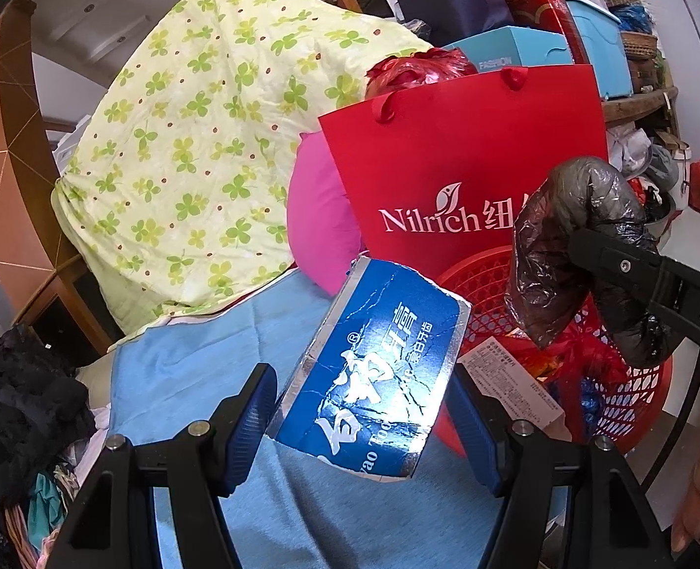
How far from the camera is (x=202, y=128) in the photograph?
904 millimetres

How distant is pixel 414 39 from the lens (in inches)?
19.90

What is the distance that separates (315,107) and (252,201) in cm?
46.2

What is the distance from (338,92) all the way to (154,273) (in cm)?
82.4

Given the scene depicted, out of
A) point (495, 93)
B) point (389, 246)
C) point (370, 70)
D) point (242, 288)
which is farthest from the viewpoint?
point (242, 288)

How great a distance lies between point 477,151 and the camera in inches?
10.11

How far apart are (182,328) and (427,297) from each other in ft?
2.76

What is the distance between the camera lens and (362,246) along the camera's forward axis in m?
0.54

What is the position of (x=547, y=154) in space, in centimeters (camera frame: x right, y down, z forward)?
(19.7, -13.1, 23.4)

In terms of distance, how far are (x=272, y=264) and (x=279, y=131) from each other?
42.5 centimetres

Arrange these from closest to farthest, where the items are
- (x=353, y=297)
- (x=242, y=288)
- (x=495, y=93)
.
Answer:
(x=353, y=297) < (x=495, y=93) < (x=242, y=288)

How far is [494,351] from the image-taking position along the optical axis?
23.5cm

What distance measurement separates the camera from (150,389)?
0.61 meters

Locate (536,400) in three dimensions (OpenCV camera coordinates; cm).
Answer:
(14.3, 8.9, 18.6)

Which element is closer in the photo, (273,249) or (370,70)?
(370,70)

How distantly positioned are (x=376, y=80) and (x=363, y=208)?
0.27 metres

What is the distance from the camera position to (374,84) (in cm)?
45.6

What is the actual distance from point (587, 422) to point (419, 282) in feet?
0.70

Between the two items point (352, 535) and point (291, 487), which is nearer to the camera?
point (352, 535)

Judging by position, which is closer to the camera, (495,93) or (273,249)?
(495,93)

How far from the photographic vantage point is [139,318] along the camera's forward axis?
40.16 inches

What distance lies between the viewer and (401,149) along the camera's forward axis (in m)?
0.29

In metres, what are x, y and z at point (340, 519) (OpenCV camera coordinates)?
(-0.011, 0.241, 0.240)
